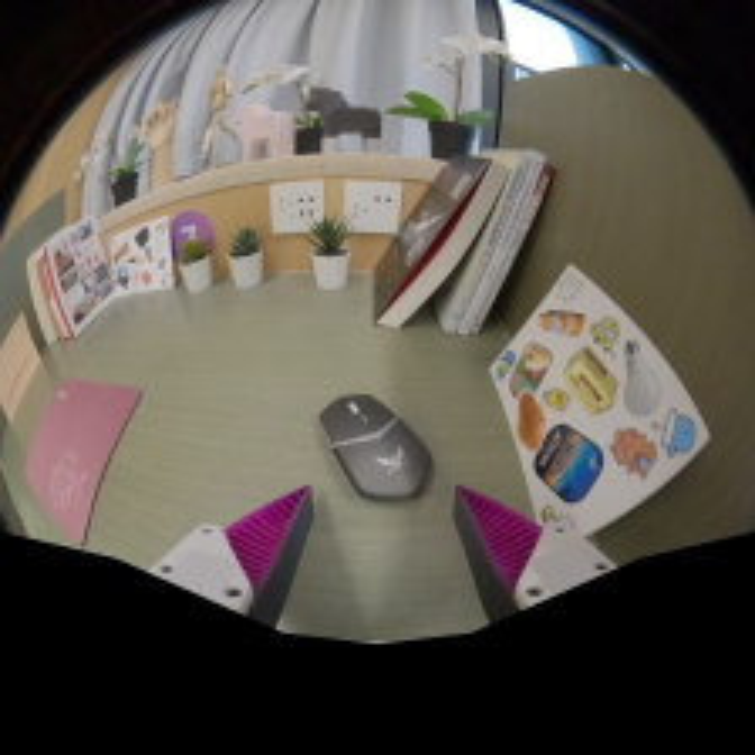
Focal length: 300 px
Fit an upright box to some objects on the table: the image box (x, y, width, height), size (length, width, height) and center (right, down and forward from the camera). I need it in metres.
1. black computer mouse: [320, 394, 111, 105], [0.095, 0.055, 0.028], [-0.005, 0.056, 0.218] m

